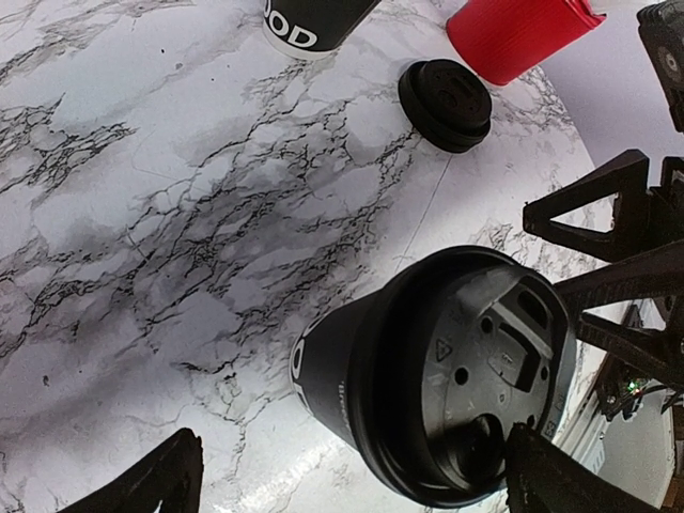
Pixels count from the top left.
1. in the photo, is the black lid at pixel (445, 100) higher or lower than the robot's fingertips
higher
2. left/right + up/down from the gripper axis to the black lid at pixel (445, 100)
right 75 mm, up 96 mm
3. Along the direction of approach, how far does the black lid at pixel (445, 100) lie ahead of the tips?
229 mm
